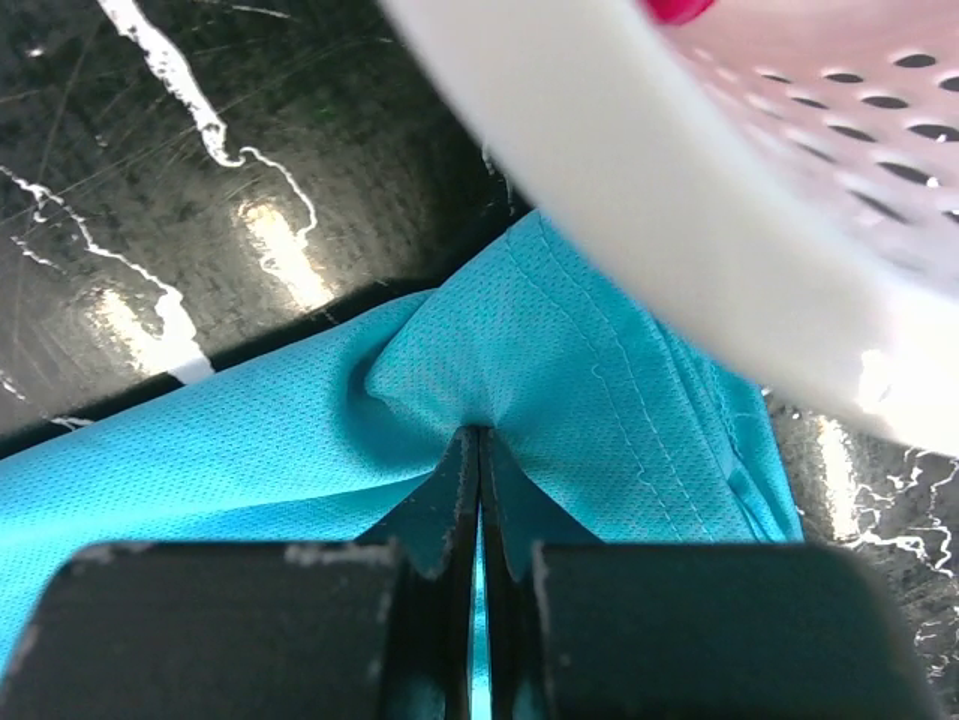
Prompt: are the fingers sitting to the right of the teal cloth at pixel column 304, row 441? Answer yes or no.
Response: Yes

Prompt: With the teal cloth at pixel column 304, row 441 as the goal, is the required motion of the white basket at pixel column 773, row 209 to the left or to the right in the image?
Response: left

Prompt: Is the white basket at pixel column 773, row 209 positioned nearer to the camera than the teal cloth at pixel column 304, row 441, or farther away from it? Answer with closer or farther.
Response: closer

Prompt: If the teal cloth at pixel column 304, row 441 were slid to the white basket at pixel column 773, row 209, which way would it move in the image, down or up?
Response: up

